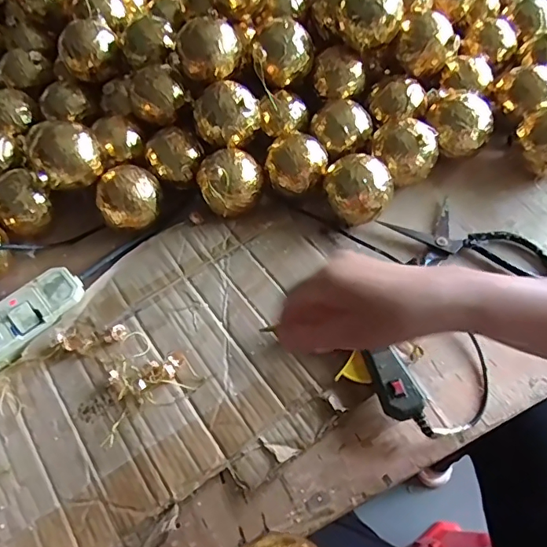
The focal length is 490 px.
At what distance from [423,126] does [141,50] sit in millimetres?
351

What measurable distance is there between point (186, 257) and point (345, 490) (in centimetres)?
28.9

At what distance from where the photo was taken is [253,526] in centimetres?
40.2

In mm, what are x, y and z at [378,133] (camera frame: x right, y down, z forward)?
(126, -169, 594)

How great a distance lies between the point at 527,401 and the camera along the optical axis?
1.465 feet

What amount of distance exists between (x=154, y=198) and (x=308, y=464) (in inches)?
12.60

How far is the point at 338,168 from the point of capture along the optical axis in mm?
533

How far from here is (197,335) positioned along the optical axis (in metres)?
0.499

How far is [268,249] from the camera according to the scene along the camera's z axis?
55.2 centimetres

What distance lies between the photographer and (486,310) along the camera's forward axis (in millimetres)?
322

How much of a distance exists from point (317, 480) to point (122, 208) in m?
0.337

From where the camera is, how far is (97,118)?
0.636 meters

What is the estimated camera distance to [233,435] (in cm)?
44.0

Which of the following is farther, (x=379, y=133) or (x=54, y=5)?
(x=54, y=5)

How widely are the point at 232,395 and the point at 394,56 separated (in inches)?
17.85

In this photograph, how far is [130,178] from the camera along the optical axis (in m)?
0.537

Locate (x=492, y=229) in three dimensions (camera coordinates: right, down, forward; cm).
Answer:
(24.2, -4.9, 54.8)

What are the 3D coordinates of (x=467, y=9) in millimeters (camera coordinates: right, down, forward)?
(261, -357, 667)

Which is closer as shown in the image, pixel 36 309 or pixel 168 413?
pixel 168 413

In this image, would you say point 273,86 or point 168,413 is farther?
point 273,86

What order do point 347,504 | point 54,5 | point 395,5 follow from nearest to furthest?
point 347,504 < point 395,5 < point 54,5

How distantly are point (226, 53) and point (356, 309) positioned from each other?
37.6 centimetres

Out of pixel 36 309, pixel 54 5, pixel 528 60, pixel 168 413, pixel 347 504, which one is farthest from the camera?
pixel 54 5
